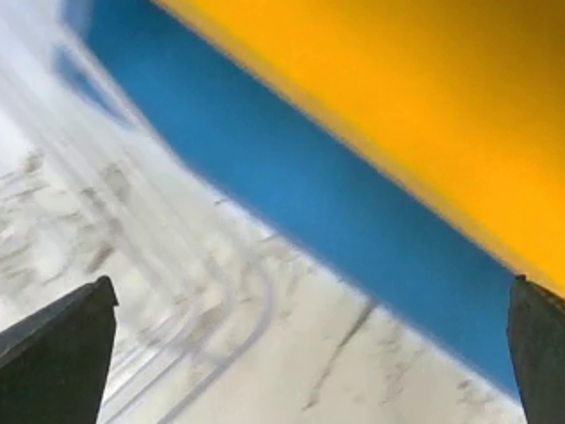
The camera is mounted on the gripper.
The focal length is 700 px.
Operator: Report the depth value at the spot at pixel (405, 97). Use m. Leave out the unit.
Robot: 0.268
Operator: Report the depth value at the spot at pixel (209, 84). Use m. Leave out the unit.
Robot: 0.387
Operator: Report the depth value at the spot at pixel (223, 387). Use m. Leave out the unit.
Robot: 0.364
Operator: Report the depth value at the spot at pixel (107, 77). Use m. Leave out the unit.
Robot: 0.355
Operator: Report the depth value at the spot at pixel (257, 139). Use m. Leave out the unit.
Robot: 0.390
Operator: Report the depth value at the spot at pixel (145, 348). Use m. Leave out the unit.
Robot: 0.355
